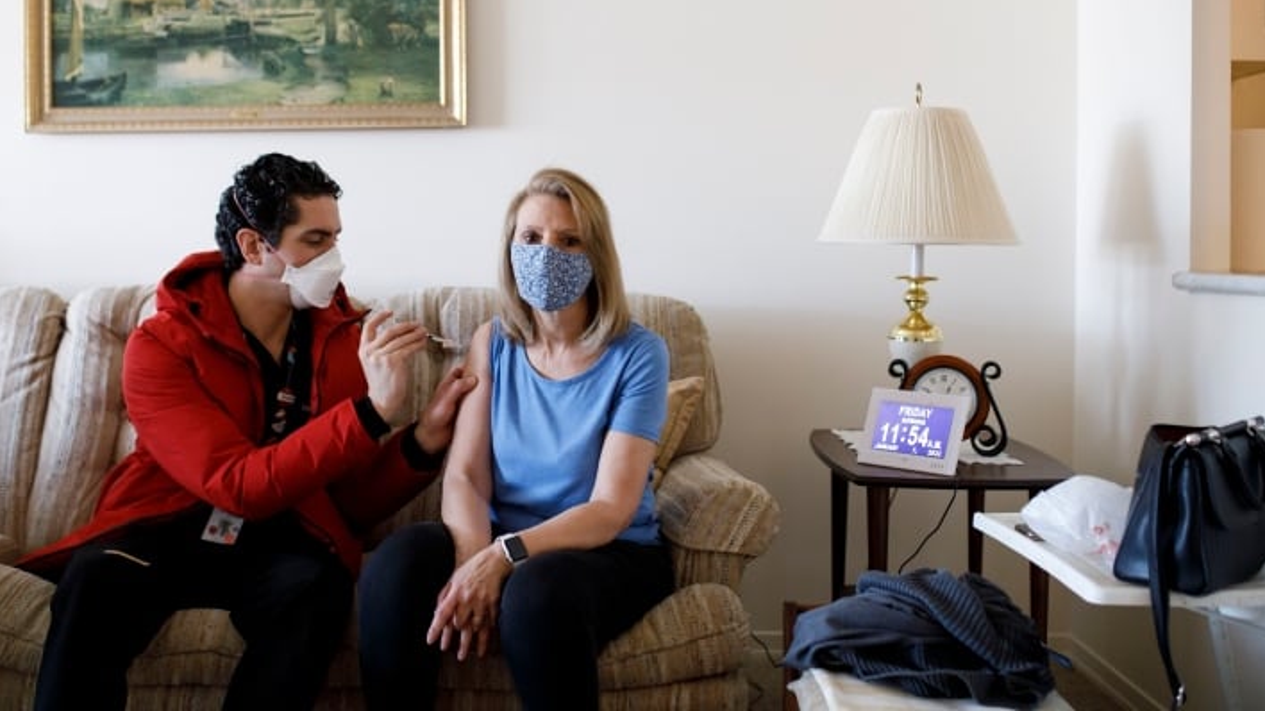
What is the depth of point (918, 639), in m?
1.306
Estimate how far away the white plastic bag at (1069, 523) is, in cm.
139.3
